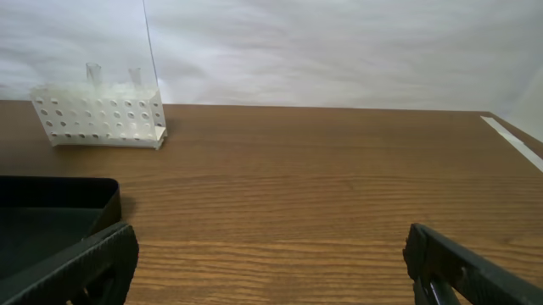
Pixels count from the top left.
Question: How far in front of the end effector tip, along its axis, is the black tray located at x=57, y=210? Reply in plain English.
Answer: Something like 153 millimetres.

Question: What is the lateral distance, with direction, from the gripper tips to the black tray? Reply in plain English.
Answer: From here, 268 millimetres to the left.

